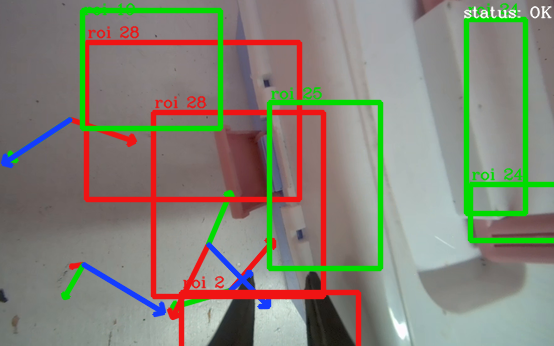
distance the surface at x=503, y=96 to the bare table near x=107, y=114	9 in
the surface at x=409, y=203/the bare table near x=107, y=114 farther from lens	the bare table near x=107, y=114
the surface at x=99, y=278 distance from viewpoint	6 in
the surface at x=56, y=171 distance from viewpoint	6 in
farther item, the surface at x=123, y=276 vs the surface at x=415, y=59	the surface at x=123, y=276
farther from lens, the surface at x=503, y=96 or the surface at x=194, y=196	the surface at x=194, y=196
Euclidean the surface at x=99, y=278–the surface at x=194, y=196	3 in
